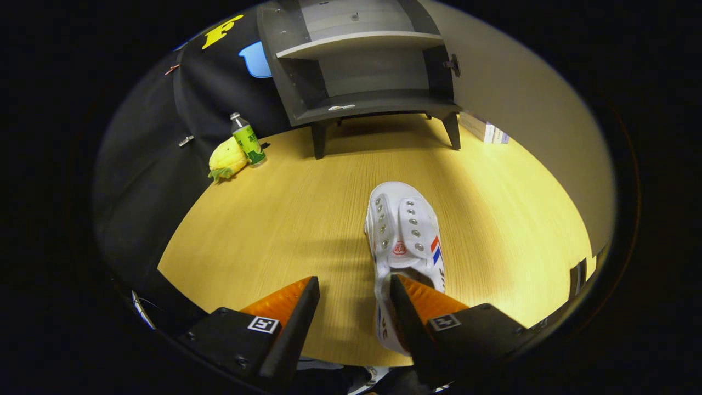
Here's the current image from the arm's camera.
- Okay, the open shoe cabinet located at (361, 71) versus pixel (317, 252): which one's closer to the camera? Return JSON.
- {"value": "pixel (317, 252)"}
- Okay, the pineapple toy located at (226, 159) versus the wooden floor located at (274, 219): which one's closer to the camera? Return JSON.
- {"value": "wooden floor"}
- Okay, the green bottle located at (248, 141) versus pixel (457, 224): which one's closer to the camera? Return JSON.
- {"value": "pixel (457, 224)"}
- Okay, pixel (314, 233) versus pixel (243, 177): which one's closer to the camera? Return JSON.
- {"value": "pixel (314, 233)"}
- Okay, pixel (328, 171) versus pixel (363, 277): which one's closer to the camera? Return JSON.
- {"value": "pixel (363, 277)"}
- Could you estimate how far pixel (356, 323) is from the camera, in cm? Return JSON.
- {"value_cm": 16}
